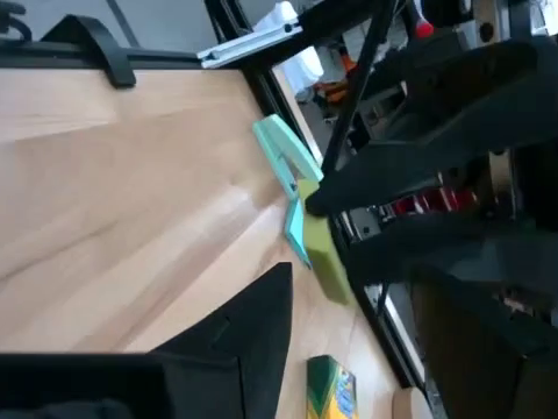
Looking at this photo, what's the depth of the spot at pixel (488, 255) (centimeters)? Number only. 11.9
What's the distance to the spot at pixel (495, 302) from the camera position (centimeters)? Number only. 7.4
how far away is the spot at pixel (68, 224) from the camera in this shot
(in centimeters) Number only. 24.0
